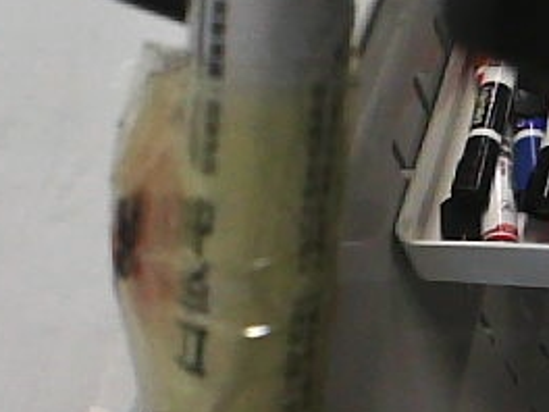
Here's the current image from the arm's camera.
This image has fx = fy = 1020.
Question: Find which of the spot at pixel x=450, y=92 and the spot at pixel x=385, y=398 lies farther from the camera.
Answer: spot at pixel x=450, y=92

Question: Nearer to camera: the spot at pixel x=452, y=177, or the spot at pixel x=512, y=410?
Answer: spot at pixel x=452, y=177

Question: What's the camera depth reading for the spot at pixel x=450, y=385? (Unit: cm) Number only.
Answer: 47.6

